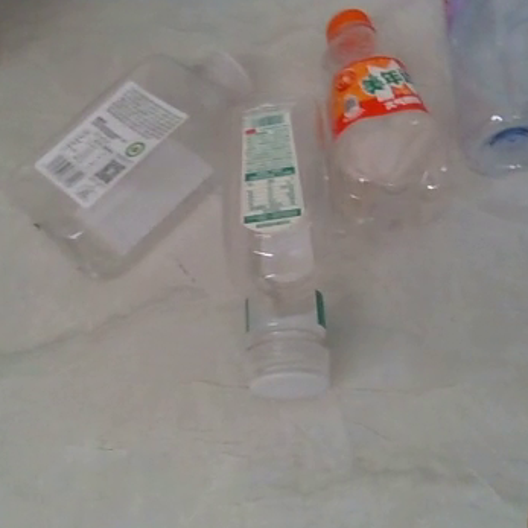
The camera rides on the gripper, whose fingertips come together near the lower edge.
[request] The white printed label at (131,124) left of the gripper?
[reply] yes
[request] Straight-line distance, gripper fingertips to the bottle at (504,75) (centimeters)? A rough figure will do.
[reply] about 31 centimeters
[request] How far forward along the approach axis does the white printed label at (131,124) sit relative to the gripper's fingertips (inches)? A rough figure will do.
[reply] about 12 inches
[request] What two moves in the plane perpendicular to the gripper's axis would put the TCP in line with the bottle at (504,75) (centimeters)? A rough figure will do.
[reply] 15 centimeters to the right, then 3 centimeters up
